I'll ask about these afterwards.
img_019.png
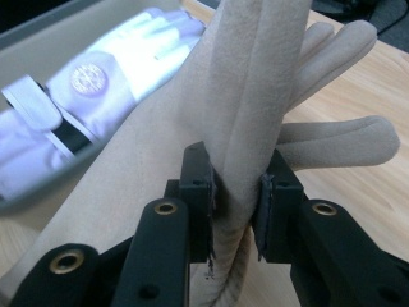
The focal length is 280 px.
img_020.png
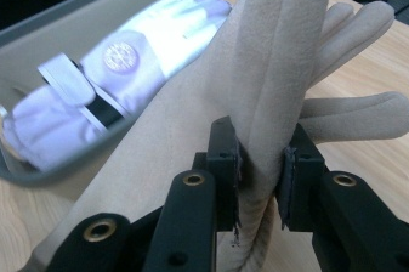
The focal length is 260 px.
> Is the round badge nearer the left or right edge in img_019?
left
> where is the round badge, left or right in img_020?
left
